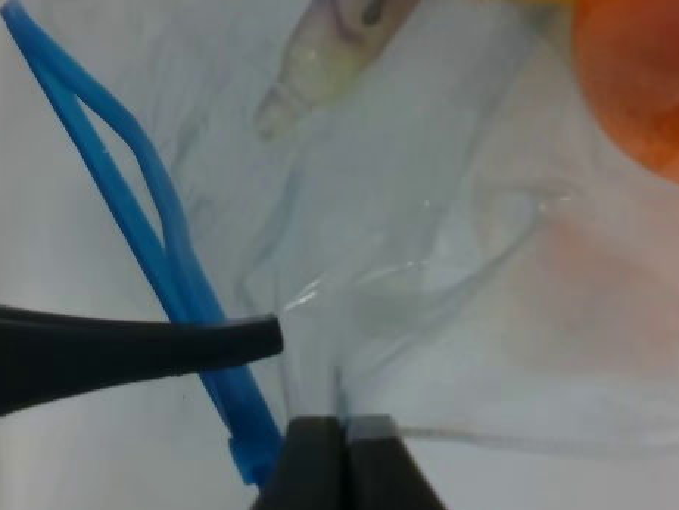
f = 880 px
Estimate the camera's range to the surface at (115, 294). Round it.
44 cm.
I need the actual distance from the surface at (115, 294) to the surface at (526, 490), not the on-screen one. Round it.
23 cm.
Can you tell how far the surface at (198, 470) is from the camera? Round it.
40 cm.
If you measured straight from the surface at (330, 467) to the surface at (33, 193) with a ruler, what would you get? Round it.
43 cm.
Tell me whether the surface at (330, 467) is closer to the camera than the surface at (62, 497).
Yes.
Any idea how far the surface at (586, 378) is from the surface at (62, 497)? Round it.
30 cm.
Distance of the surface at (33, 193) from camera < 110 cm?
Yes.
